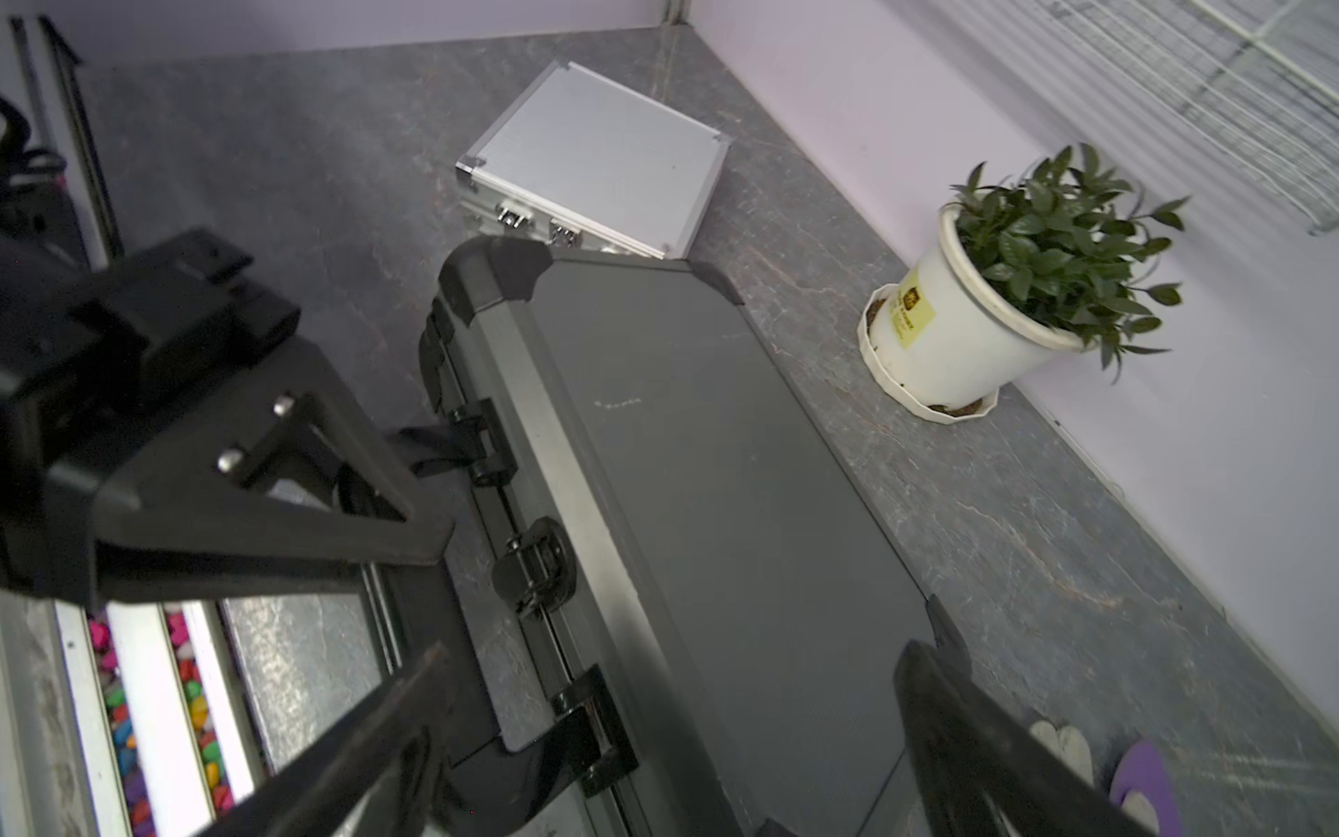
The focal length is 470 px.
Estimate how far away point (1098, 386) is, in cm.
50.2
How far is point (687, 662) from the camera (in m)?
0.174
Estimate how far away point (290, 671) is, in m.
0.270
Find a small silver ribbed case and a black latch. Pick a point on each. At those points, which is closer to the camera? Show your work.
Small silver ribbed case: at (602, 182), depth ≈ 42.9 cm
Black latch: at (586, 724), depth ≈ 17.4 cm
Depths: 17.4 < 42.9
Answer: black latch
